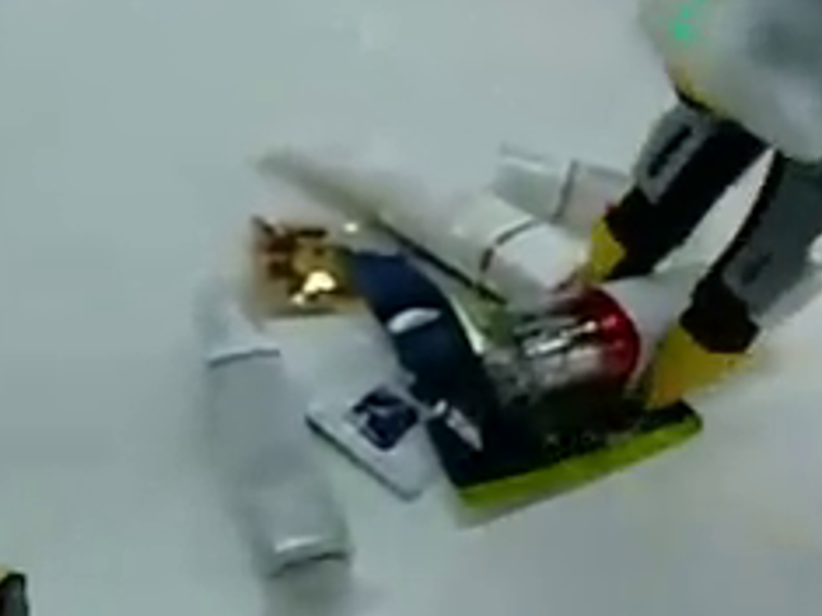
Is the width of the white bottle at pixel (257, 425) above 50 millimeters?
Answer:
No
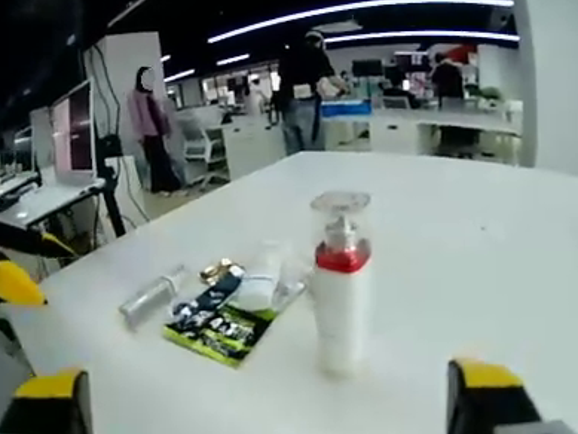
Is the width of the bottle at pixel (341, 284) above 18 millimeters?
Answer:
Yes
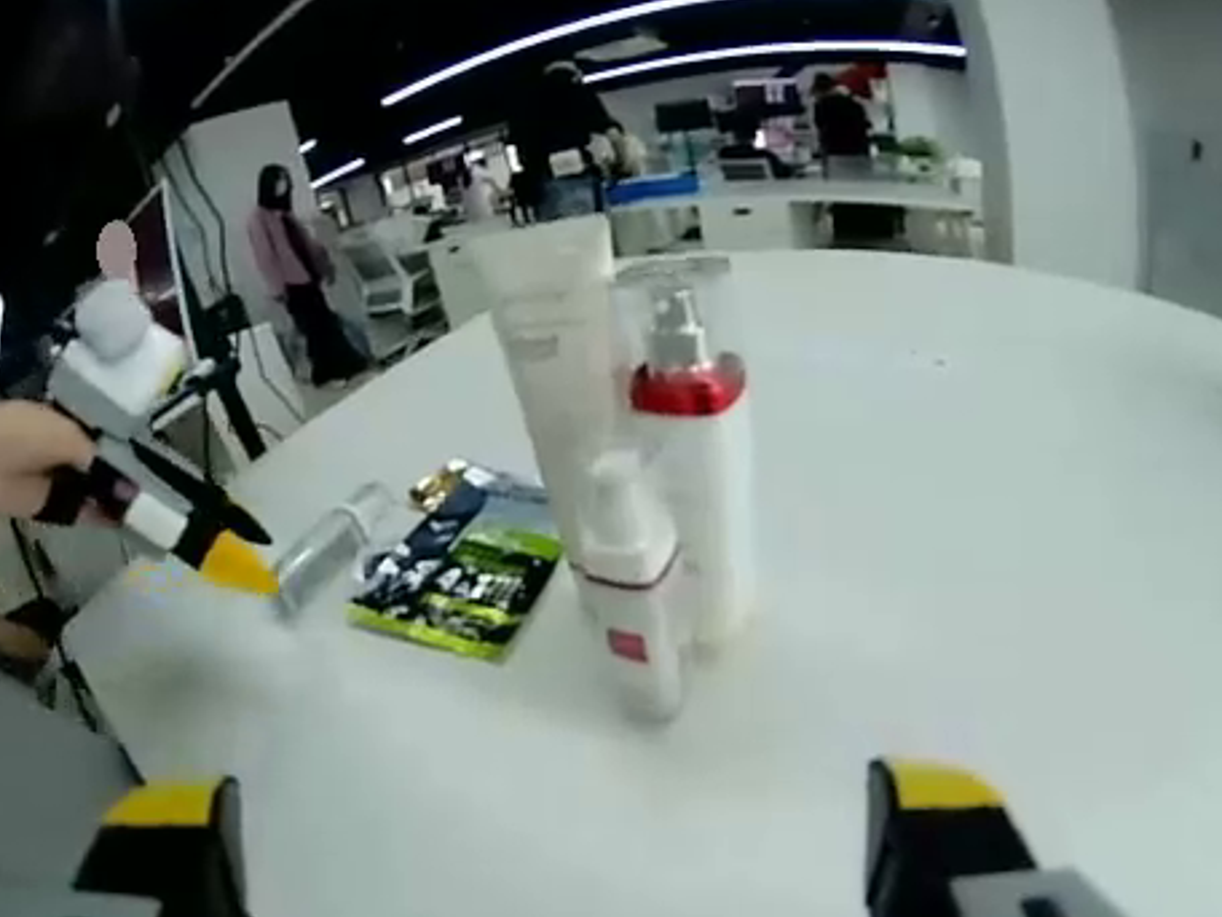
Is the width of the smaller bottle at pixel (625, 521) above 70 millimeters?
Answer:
No
